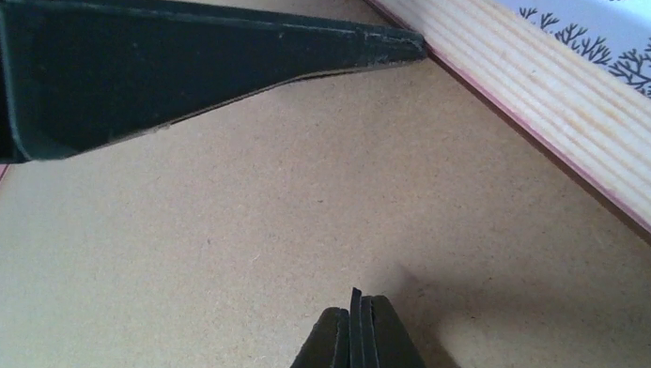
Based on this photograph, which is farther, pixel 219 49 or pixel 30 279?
pixel 30 279

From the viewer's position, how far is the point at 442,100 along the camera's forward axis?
0.097 meters

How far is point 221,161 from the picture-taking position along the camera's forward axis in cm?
14.4

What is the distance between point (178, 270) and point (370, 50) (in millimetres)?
109

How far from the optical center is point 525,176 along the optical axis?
83 mm

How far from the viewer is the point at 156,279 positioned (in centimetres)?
15.7

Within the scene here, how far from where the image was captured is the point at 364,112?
0.110m

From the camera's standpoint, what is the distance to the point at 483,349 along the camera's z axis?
82 millimetres

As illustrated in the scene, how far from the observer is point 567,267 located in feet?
0.247

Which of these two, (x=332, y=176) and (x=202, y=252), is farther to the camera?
(x=202, y=252)

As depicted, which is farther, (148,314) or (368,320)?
(148,314)

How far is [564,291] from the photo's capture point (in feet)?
0.246

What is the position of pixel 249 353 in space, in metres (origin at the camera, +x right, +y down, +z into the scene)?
(-0.023, 0.051, 0.121)

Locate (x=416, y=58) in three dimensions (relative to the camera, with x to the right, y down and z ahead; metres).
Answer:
(0.021, -0.029, 0.094)

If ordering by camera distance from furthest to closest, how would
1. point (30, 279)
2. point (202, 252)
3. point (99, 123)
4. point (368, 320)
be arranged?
point (30, 279) > point (202, 252) > point (368, 320) > point (99, 123)

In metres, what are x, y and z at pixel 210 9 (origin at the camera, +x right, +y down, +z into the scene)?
(-0.017, -0.027, 0.063)

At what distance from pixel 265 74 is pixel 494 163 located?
5.3 centimetres

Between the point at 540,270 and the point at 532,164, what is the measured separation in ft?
0.072

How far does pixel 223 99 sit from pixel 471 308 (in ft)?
0.215

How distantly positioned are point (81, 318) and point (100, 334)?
0.020 m

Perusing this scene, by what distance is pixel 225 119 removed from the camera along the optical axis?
14.8 cm

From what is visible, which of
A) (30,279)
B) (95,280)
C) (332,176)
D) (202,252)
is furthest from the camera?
(30,279)
